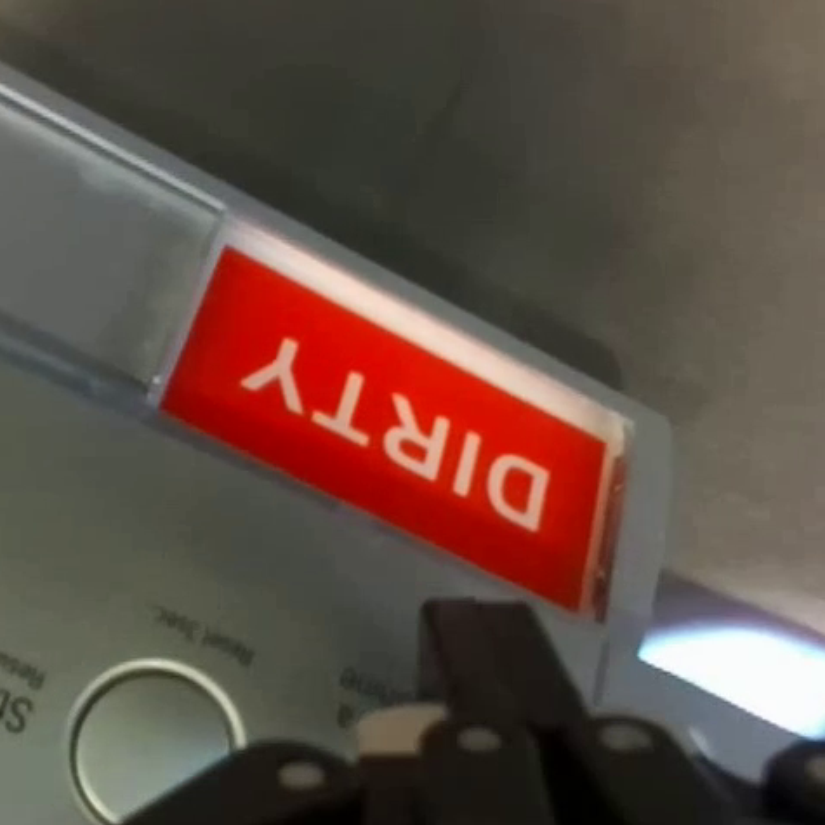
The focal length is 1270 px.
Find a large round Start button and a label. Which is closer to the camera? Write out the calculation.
Large round Start button: pixel (151, 726), depth ≈ 16.3 cm
Label: pixel (297, 384), depth ≈ 20.1 cm
Depths: 16.3 < 20.1
Closer to the camera: large round Start button
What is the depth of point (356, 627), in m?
0.178
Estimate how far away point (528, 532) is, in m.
0.207
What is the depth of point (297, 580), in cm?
17.7
